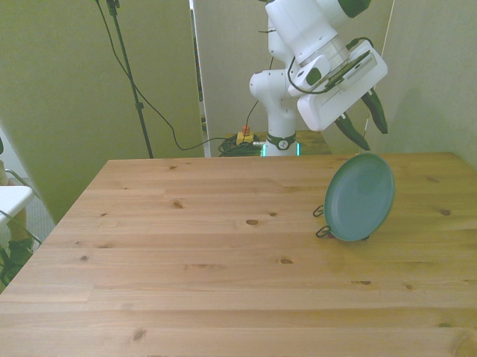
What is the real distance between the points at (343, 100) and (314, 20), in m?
0.152
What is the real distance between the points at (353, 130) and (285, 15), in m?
0.248
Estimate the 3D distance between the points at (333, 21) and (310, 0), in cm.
8.6
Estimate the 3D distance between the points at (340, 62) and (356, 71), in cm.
6.1
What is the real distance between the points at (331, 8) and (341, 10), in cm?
1.9
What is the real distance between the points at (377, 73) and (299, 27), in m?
0.186
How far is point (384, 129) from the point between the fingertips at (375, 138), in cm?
2.5
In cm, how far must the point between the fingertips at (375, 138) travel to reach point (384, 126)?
3.0
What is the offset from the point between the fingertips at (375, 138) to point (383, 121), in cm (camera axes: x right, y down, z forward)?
1.1, -3.3, -1.2
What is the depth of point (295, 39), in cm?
52.2
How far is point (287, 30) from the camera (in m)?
0.519
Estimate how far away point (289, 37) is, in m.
0.526
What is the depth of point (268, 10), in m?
0.524
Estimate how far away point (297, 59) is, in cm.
55.4
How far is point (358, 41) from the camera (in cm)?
57.0
